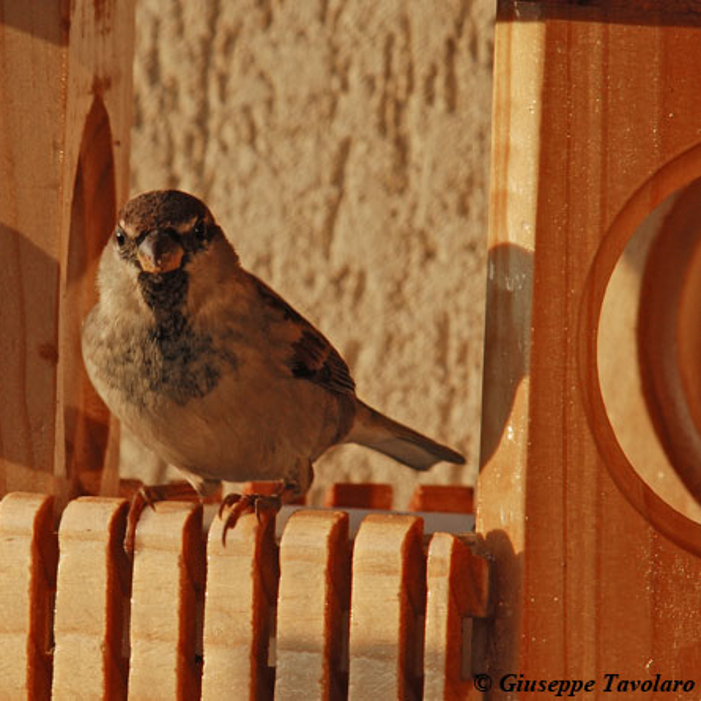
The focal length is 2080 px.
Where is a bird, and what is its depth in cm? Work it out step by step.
Location: (221, 366)
Edge pixels: (104, 249), (419, 470)
Apparent size = sqrt((419 - 104)^2 + (470 - 249)^2) = 385 px
True size: about 11.8 cm
Depth = focal length * true size / apparent size = 2080 * 11.8 / 385 = 63.8 cm
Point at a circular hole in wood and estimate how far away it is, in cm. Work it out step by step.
Location: (82, 300)
Edge pixels: (82, 492), (95, 98)
Apparent size = sqrt((95 - 82)^2 + (492 - 98)^2) = 394 px
True size: about 12.6 cm
Depth = focal length * true size / apparent size = 2080 * 12.6 / 394 = 66.5 cm
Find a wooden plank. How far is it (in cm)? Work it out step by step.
Location: (240, 610)
Edge pixels: (233, 700), (246, 514)
Apparent size = sqrt((246 - 233)^2 + (700 - 514)^2) = 186 px
True size: about 4.9 cm
Depth = focal length * true size / apparent size = 2080 * 4.9 / 186 = 54.8 cm
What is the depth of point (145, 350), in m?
0.628
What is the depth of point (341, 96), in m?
0.827
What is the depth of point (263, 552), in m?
0.547
